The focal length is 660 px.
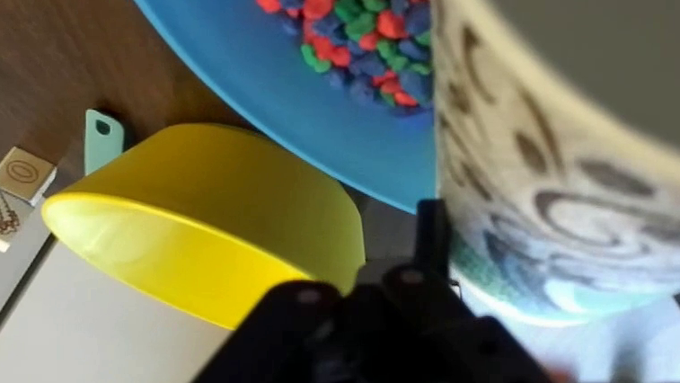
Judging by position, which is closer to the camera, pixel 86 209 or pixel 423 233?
pixel 423 233

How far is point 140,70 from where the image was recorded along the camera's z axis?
333mm

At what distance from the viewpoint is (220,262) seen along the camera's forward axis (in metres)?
0.439

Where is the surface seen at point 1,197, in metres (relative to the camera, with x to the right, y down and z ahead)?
(-0.224, 0.003, 0.481)

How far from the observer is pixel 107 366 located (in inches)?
69.11

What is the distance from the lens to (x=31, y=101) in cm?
41.3

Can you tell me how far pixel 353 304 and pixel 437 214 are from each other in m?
0.036

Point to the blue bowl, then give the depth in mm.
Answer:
(201,21), 170 mm

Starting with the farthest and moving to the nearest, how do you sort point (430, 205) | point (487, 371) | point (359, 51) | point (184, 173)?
point (184, 173) > point (359, 51) > point (430, 205) > point (487, 371)

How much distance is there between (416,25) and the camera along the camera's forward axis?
16.6 cm

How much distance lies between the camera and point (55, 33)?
0.333 metres

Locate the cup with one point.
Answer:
(619, 206)

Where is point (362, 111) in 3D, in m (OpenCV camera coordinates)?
(0.007, -0.024, 0.199)

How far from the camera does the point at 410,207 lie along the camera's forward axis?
0.201 metres

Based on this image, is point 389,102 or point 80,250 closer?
point 389,102

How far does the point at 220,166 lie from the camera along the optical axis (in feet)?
1.027

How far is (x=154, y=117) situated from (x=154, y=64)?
5.5 cm

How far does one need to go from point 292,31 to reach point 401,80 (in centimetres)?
3.3

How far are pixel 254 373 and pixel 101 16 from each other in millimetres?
246
